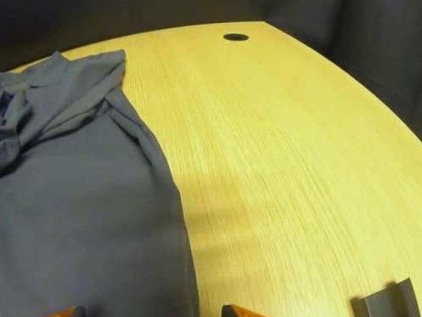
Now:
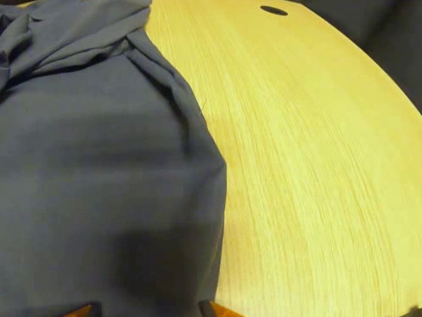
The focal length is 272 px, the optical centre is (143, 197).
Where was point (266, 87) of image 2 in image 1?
[222, 119]
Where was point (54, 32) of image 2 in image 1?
[48, 103]
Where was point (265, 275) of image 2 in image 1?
[224, 269]
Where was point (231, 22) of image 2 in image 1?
[194, 61]
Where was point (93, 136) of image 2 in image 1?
[88, 185]
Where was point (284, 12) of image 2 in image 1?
[245, 36]
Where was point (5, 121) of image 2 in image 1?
[24, 181]
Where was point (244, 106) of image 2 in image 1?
[202, 140]
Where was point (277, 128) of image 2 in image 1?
[230, 153]
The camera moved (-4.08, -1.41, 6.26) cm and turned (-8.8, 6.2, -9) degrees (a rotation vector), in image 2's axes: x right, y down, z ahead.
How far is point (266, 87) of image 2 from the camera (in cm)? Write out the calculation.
In image 1: (222, 119)
Lens distortion: too large to triangulate
Depth ~ 22.7 cm
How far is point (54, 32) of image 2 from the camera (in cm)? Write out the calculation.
In image 1: (48, 103)
Lens distortion: too large to triangulate
Depth ~ 23.2 cm
